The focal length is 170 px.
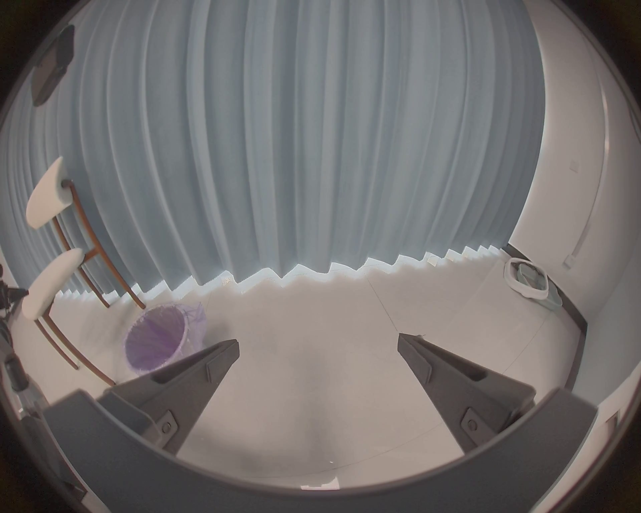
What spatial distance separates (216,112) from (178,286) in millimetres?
799

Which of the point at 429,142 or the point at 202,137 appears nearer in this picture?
the point at 202,137

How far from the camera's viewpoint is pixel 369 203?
670 mm

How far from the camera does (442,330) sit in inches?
23.70

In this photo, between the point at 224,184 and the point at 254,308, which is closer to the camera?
the point at 224,184

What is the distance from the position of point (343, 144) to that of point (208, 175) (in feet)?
1.613

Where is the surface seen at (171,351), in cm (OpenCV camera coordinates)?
(-50.8, 32.1, 43.0)

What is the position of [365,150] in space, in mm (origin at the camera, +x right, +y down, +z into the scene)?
(171, -403, 576)

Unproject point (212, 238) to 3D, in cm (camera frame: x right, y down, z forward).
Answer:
(-49.6, -8.6, 71.7)

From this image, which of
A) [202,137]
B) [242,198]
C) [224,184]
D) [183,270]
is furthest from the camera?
[183,270]

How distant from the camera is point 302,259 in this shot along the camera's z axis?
86.2 centimetres

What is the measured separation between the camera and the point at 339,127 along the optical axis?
1.641 feet

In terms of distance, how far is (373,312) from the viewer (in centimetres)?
69.8

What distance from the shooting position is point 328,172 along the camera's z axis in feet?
1.872

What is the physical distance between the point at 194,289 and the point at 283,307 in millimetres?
497

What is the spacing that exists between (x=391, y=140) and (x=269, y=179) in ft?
1.646

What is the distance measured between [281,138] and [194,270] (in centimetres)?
65.8

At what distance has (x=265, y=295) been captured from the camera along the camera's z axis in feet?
2.532

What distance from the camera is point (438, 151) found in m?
0.588

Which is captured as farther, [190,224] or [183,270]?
[183,270]

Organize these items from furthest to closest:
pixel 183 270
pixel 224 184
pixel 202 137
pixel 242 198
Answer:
pixel 183 270 > pixel 242 198 > pixel 224 184 > pixel 202 137

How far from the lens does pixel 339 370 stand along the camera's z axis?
1.666ft

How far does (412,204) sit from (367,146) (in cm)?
34.1
